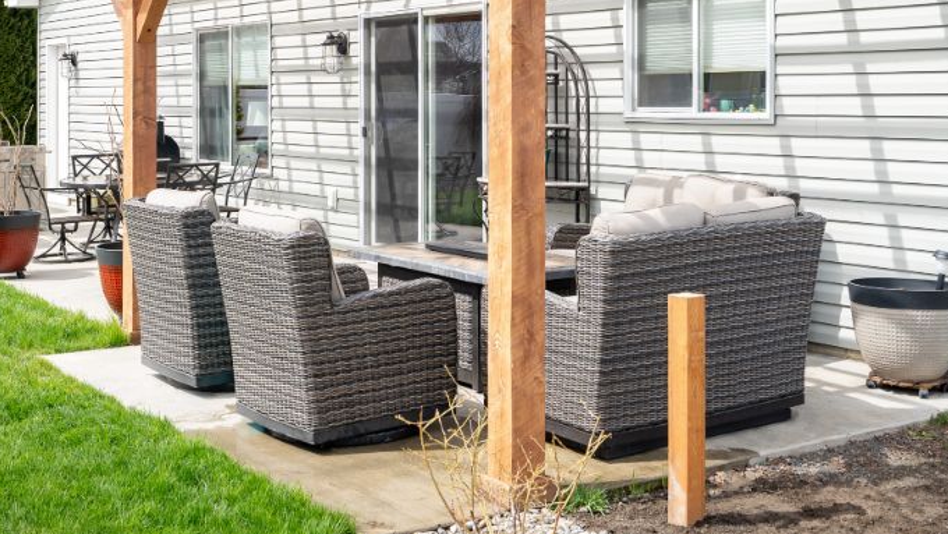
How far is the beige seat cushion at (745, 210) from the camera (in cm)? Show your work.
Edges: (705, 214), (797, 206)
Real size ≈ 37.5 cm
Size in the image = √((797 − 705)² + (214 − 206)²) = 92 px
Focal length ≈ 1160 px
Distance = focal length × real size ÷ size in the image = 1160 × 37.5 ÷ 92 = 472.8 cm
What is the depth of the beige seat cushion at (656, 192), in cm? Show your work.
Edges: (628, 184), (681, 184)
Real size ≈ 29.4 cm
Size in the image = 681 − 628 = 53 px
Distance = focal length × real size ÷ size in the image = 1160 × 29.4 ÷ 53 = 643.5 cm
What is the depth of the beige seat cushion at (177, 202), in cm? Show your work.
Edges: (145, 197), (217, 207)
Real size ≈ 34.3 cm
Size in the image = √((217 − 145)² + (207 − 197)²) = 73 px
Distance = focal length × real size ÷ size in the image = 1160 × 34.3 ÷ 73 = 545.0 cm
